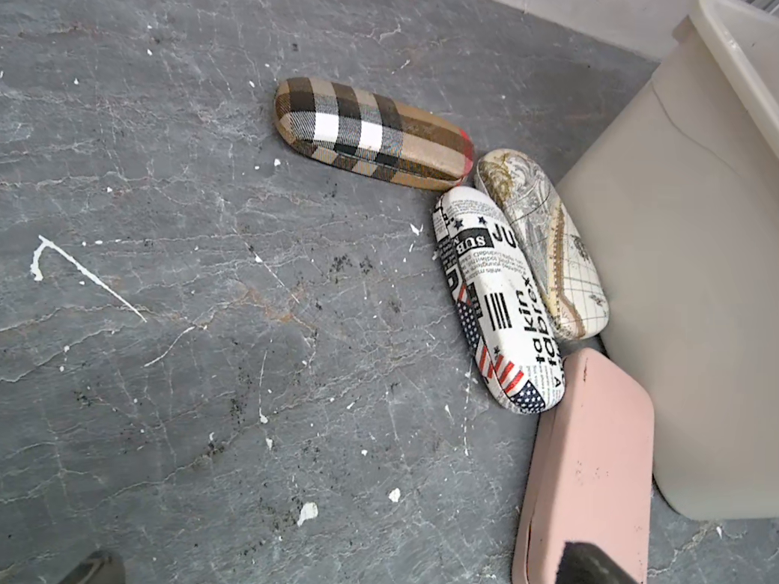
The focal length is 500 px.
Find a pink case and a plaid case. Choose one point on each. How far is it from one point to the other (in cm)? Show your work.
Pink case: at (588, 485), depth ≈ 29.7 cm
Plaid case: at (338, 123), depth ≈ 33.9 cm
Gap across the image ≈ 26.1 cm
Depth gap = 33.9 - 29.7 = 4.2 cm
Total distance = √(gap across the image² + depth gap²) = √(26.1² + 4.2²) = 26.4 cm
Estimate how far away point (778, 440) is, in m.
0.286
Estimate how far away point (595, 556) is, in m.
0.088
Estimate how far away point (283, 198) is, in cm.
34.1
